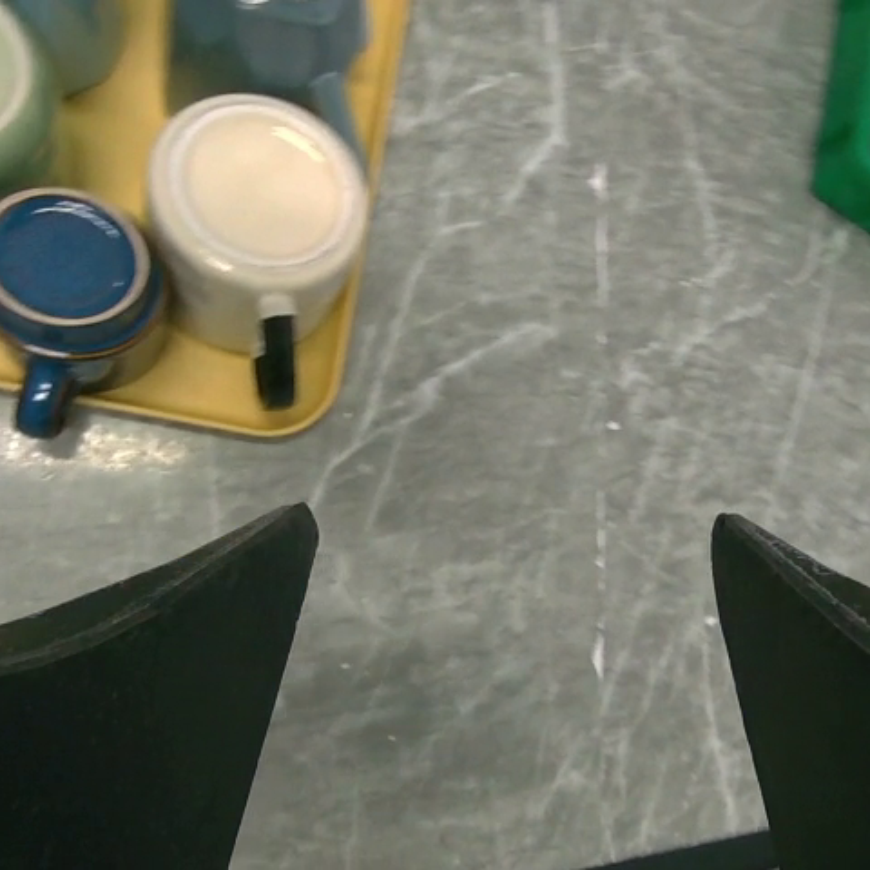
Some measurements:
Q1. To protect a centred gripper from the light blue mug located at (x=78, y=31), on which side should a bumper pad go, left or right?
A1. left

Q2. Pulling the light blue mug to centre it in the picture: is the trailing edge its right or left side?
A2. left

Q3. To drag a selection box from the center of the handle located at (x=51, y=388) to the center of the light blue mug in top-origin pixel coordinates, would the y displacement be negative or positive?
A3. negative

Q4. If every pixel's x were replaced by width minus x, which side would the yellow tray located at (x=200, y=385) land on, left or right?
A4. right

Q5. If a horizontal line sweeps down the photo from its top edge, which would it touch first, the handle or the light blue mug?
A5. the light blue mug

Q6. Would telling the robot to swing its gripper leftward in the camera frame send it toward it or away from it, with respect to the handle?
A6. toward it

